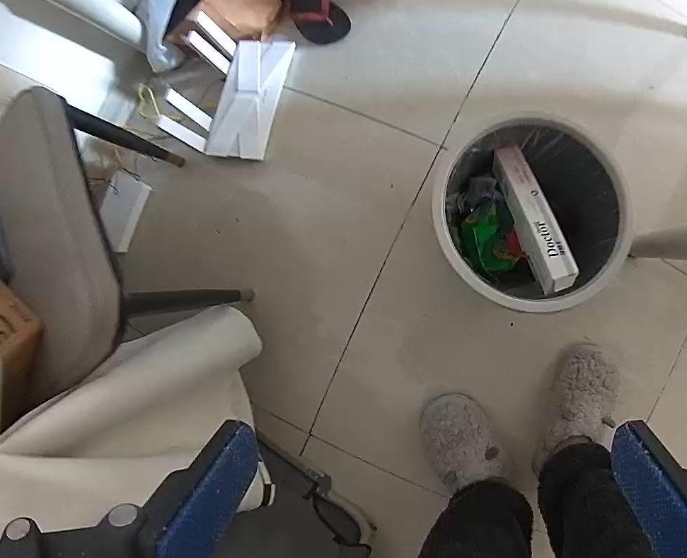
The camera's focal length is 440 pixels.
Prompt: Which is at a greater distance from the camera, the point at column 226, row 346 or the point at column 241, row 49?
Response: The point at column 241, row 49.

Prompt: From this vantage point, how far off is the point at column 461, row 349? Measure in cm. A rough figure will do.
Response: 74 centimetres.

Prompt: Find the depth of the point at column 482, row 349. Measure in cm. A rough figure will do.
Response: 73 centimetres.

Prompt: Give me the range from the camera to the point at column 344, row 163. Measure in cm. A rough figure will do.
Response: 79 centimetres.

